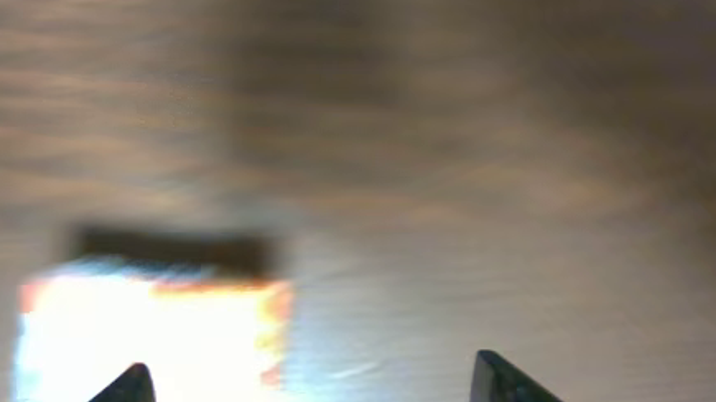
Input: How far is pixel (92, 145) from me, looking through this camera? I need it in inches. Number only.
Output: 6.9
Input: If you stretched a string from pixel (308, 373) straight to pixel (92, 145), how long would it be? I need it in inches. Number only.
Output: 4.3
Input: Find the distance between pixel (229, 355) and the camera. I need it in inches. Number only.
Output: 7.2
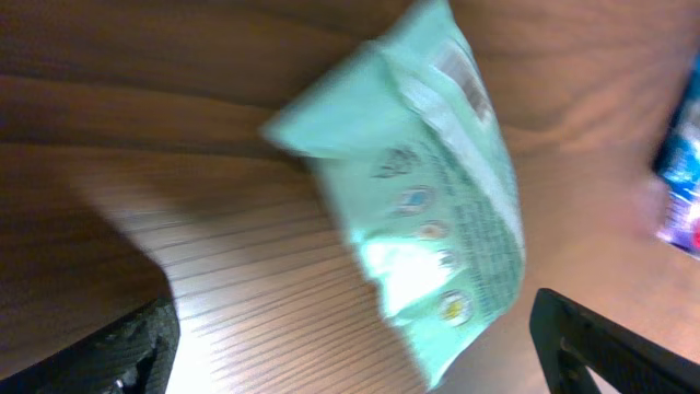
Input: How far is pixel (213, 26) from me, looking through this camera? I need it in inches. Number only.
Output: 3.6
Input: If you stretched a string from pixel (469, 319) straight to pixel (164, 90), how long would it be? I need it in inches. Number only.
Output: 5.0
Input: Find the distance between pixel (70, 279) and the camera. I need it in inches. Number only.
Output: 3.3
